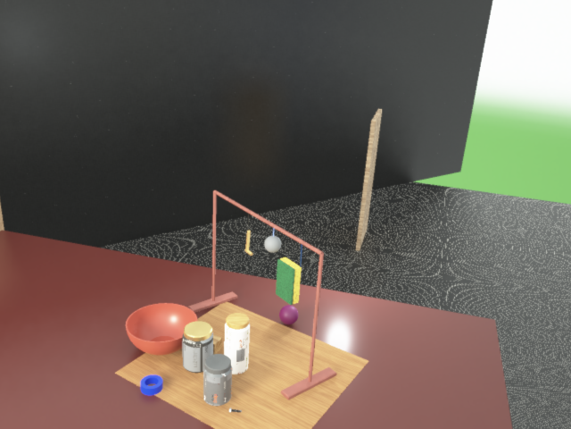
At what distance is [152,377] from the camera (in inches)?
53.86

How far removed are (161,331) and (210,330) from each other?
225mm

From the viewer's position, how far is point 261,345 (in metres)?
1.54

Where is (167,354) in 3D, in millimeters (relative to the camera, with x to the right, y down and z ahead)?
(-309, 366, 1468)

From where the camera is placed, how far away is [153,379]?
4.496 feet

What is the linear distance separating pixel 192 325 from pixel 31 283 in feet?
2.19

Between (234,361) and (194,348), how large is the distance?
0.10 meters

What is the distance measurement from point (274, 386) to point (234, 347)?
141mm

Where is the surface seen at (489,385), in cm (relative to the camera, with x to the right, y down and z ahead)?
(53.3, 44.8, 143.5)

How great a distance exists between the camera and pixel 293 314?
161.7 centimetres

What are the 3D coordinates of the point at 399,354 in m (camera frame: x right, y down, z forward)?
(0.317, 0.390, 1.539)

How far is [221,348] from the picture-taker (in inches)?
59.80

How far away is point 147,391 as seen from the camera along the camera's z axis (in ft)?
4.37

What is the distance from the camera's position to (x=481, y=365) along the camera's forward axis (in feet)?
4.97

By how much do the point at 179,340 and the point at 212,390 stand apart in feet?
0.63

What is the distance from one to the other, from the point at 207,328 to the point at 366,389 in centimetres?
43.0

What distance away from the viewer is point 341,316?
170.0 cm

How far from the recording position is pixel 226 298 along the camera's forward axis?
1735mm
